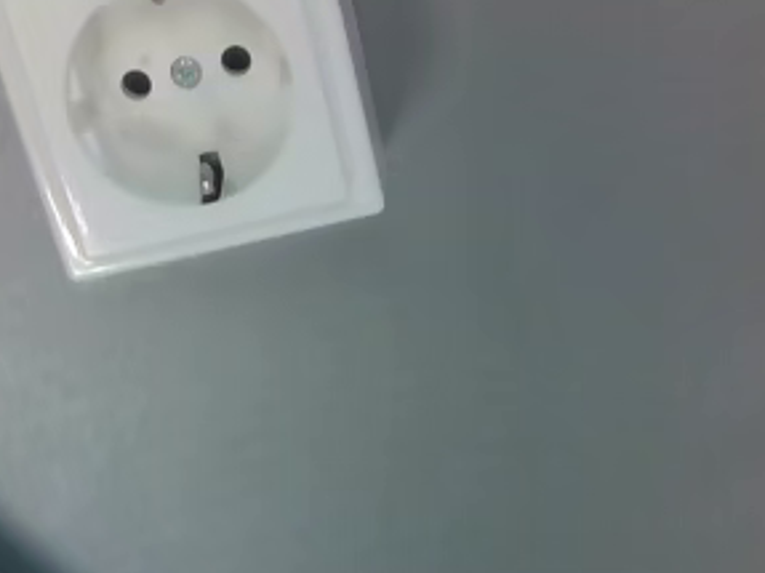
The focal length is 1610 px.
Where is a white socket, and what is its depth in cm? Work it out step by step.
Location: (166, 9)
Opposite edges: (10, 102), (352, 19)
Size in pixels = √((352 − 10)² + (102 − 19)²) = 352 px
Physical size ≈ 6.2 cm
Depth = focal length × physical size / size in pixels = 1610 × 6.2 / 352 = 28.4 cm
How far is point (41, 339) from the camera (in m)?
0.359
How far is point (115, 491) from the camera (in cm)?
37.7
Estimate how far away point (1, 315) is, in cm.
35.6
